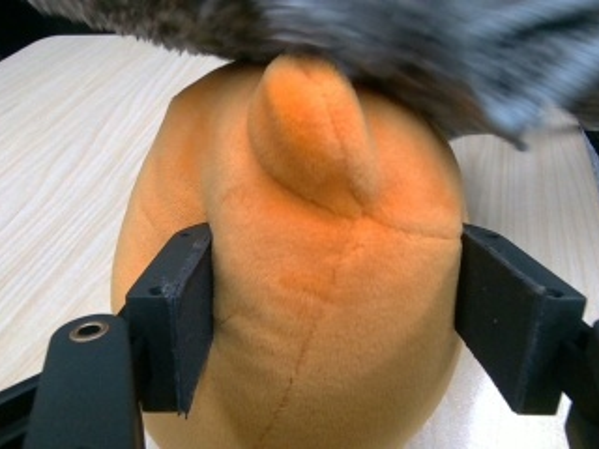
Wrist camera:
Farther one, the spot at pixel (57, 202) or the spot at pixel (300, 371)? the spot at pixel (57, 202)
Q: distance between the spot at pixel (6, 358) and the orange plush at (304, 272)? 19.4 centimeters
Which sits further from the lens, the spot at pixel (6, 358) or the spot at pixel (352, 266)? the spot at pixel (6, 358)
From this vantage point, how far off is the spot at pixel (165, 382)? 6.9 centimeters
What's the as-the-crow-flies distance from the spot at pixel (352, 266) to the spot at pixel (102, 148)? 29.9 centimeters
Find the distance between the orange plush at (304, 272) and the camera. 7.7 centimeters
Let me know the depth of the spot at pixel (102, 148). 31.7 centimeters
